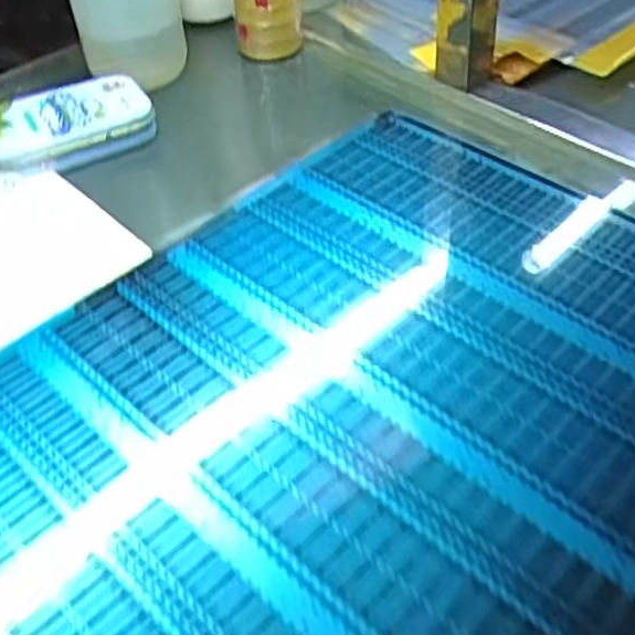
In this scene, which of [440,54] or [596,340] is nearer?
[596,340]

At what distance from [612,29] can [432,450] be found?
401 mm

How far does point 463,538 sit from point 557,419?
73mm

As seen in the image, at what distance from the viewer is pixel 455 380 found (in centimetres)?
35.4

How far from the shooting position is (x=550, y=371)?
355 mm

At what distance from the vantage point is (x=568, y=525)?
0.30m

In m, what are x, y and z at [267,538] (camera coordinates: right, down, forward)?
(-0.019, 0.085, 0.305)

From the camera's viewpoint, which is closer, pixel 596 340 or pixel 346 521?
pixel 346 521

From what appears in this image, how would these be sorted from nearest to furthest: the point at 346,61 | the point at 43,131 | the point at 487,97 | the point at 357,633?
the point at 357,633 → the point at 43,131 → the point at 487,97 → the point at 346,61

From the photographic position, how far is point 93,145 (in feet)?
1.65

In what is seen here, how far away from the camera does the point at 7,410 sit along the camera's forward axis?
1.172 feet

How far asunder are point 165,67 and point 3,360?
0.945 feet

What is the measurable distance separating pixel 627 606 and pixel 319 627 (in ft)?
0.36

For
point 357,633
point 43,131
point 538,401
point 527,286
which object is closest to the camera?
point 357,633

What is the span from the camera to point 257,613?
0.934 ft

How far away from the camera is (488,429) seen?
1.099 feet

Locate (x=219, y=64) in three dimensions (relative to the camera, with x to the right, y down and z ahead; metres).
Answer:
(-0.078, -0.201, 0.614)

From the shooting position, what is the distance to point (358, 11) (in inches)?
25.78

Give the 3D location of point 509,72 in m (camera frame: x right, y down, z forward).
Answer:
(0.138, -0.176, 0.554)

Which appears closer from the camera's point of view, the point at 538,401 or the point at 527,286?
the point at 538,401

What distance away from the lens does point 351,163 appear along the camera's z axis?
0.48m
